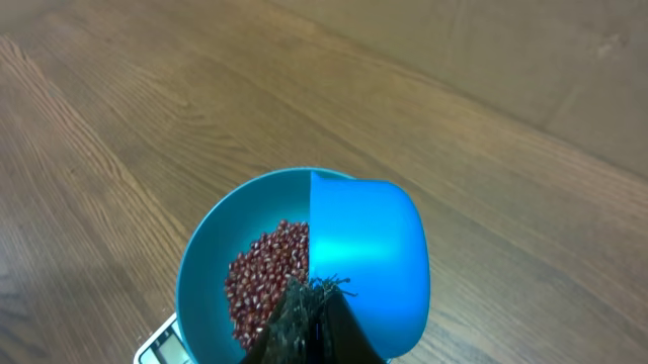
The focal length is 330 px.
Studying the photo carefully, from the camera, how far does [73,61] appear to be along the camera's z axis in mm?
570

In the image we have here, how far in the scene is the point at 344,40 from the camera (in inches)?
20.77

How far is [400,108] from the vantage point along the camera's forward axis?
43.7 cm

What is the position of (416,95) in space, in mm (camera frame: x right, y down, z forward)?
(130, -116, 447)

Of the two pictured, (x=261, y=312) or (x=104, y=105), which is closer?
(x=261, y=312)

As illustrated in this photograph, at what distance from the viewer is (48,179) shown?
428 millimetres

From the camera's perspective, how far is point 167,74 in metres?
0.52

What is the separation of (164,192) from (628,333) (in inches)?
18.89

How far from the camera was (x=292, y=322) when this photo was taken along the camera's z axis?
68 millimetres

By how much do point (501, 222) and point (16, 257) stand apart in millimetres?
535

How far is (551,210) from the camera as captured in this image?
0.34 m

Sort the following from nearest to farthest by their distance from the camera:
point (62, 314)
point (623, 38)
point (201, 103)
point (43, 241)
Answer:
1. point (623, 38)
2. point (62, 314)
3. point (43, 241)
4. point (201, 103)

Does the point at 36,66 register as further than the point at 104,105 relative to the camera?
Yes

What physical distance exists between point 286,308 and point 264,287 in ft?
0.67

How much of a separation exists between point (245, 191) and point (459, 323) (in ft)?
0.72

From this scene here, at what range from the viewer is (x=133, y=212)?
0.39 m

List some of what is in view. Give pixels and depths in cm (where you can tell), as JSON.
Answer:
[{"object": "bowl", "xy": [208, 265], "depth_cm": 26.1}, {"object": "small blue scoop", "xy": [365, 253]}]

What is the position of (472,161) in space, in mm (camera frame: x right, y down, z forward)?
(177, -22, 382)
